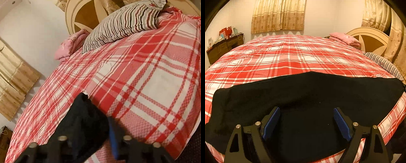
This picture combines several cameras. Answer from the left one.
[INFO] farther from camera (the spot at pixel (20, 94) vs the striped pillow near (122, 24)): the spot at pixel (20, 94)
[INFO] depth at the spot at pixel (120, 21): 14.4 inches
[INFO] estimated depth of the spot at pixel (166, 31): 7.0 inches
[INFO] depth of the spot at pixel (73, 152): 2.4 inches
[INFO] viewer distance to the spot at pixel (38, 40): 73.3 inches
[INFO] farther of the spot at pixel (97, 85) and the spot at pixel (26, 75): the spot at pixel (26, 75)
